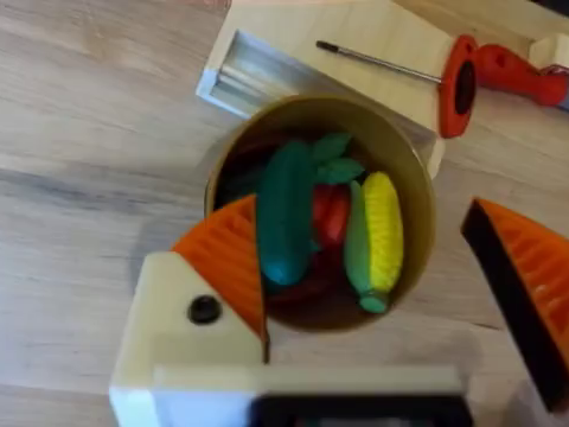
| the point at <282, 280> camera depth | 253 mm |
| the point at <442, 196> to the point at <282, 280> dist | 222 mm |
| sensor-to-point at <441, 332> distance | 385 mm |
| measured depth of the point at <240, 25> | 311 mm |
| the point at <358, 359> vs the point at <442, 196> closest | the point at <358, 359> |
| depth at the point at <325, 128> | 309 mm |
